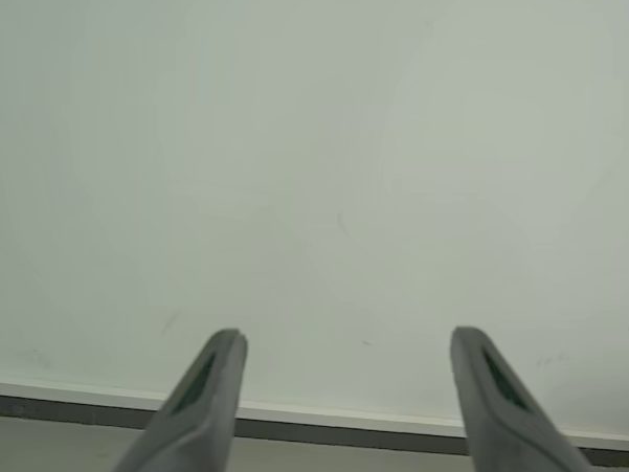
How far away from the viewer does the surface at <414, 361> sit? approximately 741 mm
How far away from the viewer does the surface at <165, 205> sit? approximately 636 mm
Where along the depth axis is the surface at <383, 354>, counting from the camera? approximately 734 mm
